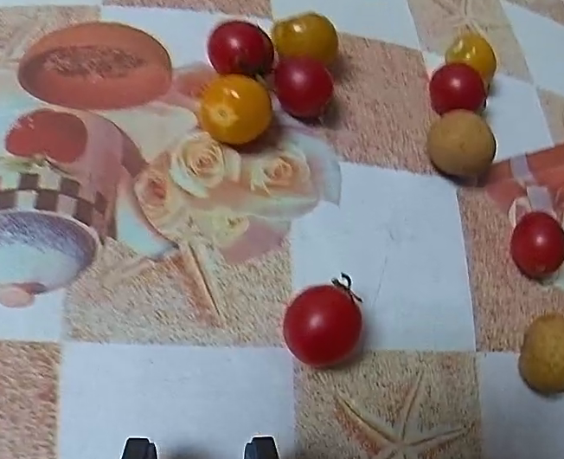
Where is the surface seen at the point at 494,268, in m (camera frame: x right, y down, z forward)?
(0.079, 0.012, 0.186)

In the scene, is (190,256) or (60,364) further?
(190,256)

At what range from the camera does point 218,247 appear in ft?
0.519

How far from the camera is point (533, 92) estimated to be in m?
0.237

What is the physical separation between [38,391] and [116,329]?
0.028 m

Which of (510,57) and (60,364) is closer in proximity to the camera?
(60,364)

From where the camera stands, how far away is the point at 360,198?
18.0 cm

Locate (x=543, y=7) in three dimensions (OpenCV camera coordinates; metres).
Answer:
(0.161, -0.139, 0.278)

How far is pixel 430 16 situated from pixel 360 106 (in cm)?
8.0

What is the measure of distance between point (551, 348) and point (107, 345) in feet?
0.459

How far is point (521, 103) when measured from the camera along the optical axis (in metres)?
0.230

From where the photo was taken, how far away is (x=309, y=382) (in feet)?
0.492

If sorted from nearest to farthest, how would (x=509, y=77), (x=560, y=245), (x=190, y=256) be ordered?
(x=190, y=256) < (x=560, y=245) < (x=509, y=77)

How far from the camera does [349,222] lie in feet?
0.572

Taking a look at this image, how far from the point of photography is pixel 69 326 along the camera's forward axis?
5.38 inches

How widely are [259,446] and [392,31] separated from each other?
0.182 meters

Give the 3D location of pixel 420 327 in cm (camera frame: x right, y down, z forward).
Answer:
(4.6, 3.0, 16.7)

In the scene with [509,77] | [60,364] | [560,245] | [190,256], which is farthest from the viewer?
[509,77]

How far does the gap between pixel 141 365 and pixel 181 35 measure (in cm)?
12.1

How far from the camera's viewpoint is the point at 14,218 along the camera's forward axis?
0.472ft

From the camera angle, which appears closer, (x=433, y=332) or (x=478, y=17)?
(x=433, y=332)

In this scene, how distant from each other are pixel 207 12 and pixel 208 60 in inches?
1.01

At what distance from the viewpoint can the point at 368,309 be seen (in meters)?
0.164
